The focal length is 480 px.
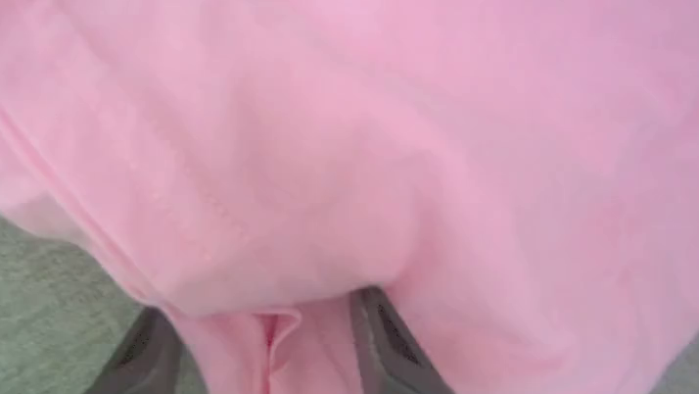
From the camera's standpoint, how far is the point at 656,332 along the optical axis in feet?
0.467

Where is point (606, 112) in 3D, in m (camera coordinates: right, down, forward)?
(0.071, -0.023, 0.144)

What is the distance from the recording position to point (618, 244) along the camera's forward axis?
14.1 centimetres

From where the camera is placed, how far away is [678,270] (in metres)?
0.151

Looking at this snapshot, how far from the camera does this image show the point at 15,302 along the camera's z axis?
0.308 ft

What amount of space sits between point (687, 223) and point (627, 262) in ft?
0.097

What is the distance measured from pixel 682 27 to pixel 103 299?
182 millimetres

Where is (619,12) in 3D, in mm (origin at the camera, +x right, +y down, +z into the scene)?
(78, -54, 152)

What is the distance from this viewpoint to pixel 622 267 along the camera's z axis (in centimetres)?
14.0

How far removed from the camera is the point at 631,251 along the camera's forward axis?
144 millimetres

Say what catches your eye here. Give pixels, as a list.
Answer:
- garment (397, 84)

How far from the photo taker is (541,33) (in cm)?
14.0

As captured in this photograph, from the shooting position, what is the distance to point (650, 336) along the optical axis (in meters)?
0.141
